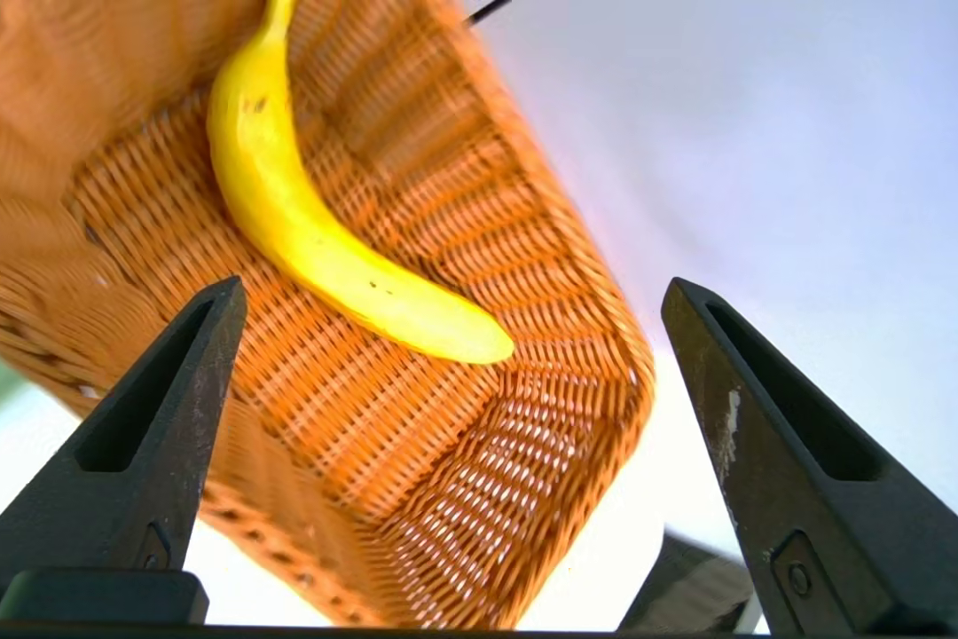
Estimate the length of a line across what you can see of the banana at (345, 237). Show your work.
Real size ≈ 15.1 cm
Opposite edges: (229, 57), (418, 351)
Size in the image = sqrt((418 - 229)^2 + (351 - 57)^2) = 350 px
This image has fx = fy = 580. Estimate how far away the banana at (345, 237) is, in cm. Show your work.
Distance = focal length * real size / size in the image = 580 * 15.1 / 350 = 25.0 cm
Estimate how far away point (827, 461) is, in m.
0.079
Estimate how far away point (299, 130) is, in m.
0.280
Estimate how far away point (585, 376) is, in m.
0.306
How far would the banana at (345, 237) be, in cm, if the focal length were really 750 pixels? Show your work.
Distance = focal length * real size / size in the image = 750 * 15.1 / 350 = 32.4 cm
